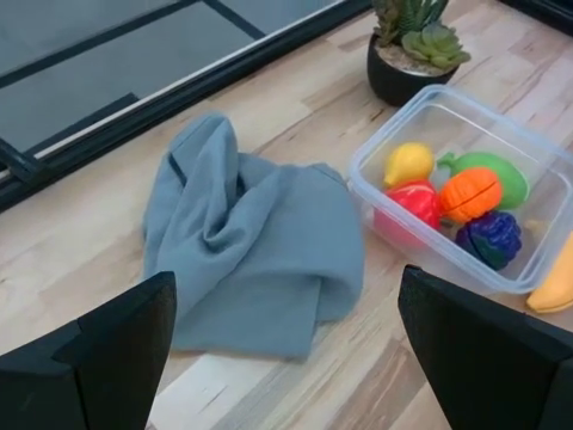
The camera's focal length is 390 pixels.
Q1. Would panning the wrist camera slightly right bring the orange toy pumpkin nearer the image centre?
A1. yes

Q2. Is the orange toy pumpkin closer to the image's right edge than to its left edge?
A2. yes

